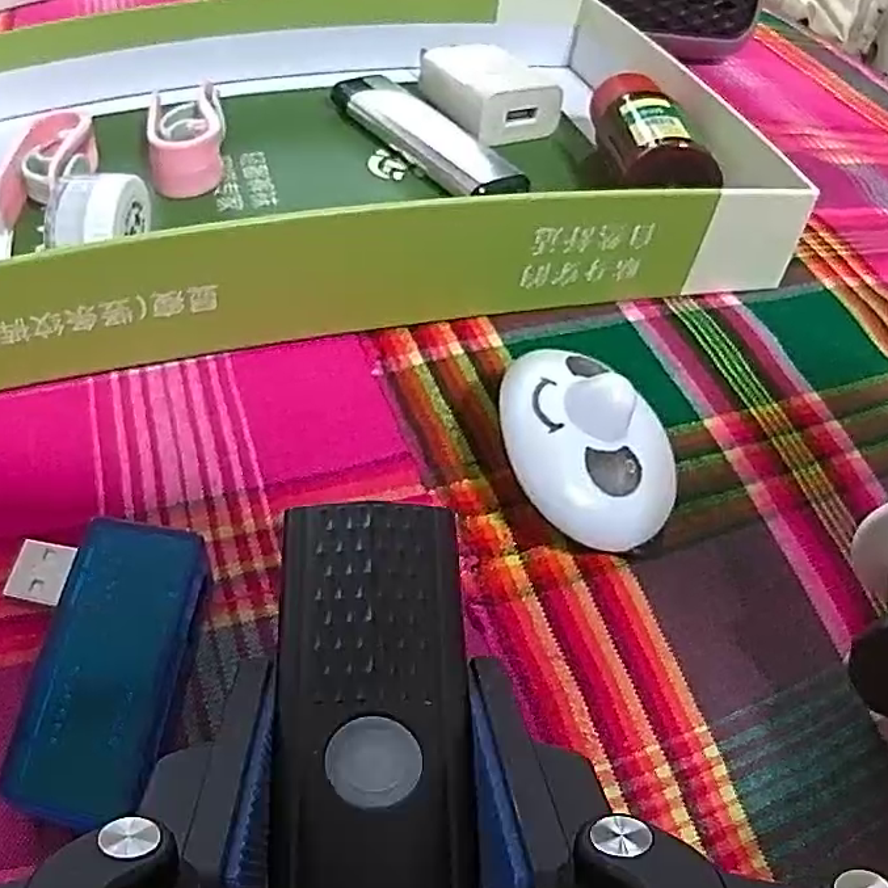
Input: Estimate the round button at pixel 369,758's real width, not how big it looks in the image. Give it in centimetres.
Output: 1.3 centimetres
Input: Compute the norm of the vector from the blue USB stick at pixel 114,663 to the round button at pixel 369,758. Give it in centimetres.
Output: 4.2 centimetres
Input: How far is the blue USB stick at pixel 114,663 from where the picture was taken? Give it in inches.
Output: 4.6 inches
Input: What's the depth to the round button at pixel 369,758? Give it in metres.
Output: 0.102 metres
